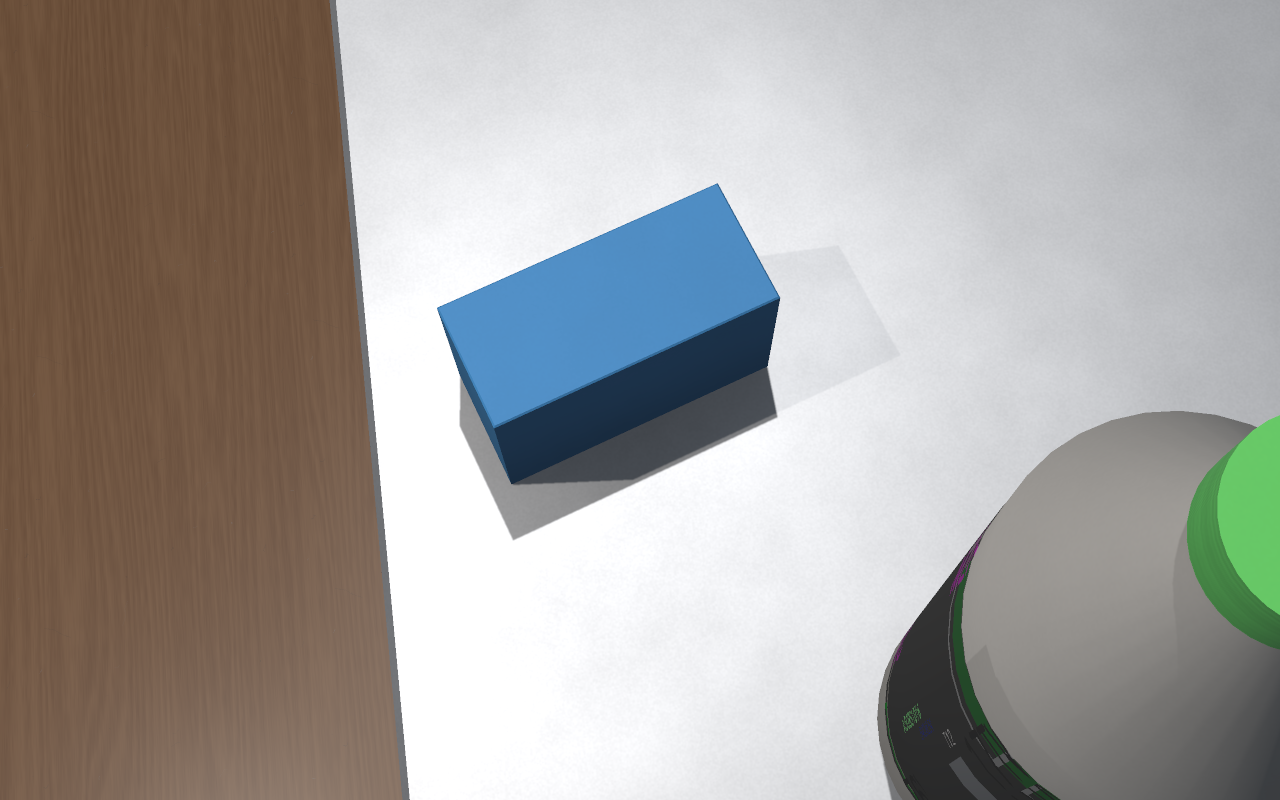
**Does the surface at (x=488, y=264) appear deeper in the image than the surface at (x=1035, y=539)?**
yep

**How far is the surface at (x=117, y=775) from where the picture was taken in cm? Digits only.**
100.3

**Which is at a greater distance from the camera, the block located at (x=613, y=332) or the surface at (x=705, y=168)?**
surface at (x=705, y=168)

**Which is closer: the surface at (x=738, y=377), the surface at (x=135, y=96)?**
surface at (x=738, y=377)

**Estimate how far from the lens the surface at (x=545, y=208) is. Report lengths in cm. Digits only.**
44.3

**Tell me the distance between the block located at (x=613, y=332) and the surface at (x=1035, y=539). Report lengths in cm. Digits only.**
14.1

